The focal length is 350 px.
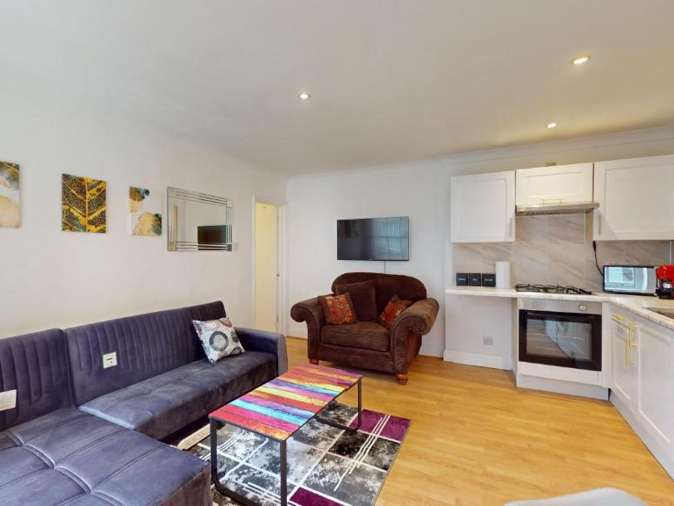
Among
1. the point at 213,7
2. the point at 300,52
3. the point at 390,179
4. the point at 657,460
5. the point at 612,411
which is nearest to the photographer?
the point at 213,7

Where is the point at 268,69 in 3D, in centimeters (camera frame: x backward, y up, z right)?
(-209, 112, -43)

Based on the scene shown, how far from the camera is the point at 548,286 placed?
372 centimetres

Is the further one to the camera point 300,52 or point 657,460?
point 657,460

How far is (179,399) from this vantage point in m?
2.11

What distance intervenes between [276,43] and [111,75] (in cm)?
111

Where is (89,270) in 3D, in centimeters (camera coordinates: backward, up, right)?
(-249, -13, -190)

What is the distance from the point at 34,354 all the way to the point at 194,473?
1.32 metres

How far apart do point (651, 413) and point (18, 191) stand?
14.0ft

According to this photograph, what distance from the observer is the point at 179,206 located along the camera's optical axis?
3252 millimetres

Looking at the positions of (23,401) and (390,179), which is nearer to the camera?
(23,401)

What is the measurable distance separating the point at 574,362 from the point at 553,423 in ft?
2.42

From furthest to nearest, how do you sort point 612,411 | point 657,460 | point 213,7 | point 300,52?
point 612,411, point 657,460, point 300,52, point 213,7

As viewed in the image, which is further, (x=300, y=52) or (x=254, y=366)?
(x=254, y=366)

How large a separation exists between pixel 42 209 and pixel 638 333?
4.16 metres

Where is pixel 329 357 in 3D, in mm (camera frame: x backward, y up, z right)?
(-3712, -1112, -100)

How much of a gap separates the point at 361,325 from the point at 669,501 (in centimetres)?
242

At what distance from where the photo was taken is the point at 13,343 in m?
1.84

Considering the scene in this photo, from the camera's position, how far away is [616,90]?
2594mm

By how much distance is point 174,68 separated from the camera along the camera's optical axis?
2025mm

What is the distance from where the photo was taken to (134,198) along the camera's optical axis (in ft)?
9.27

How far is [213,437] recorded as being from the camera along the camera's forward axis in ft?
5.96

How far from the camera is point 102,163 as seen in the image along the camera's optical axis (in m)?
2.59
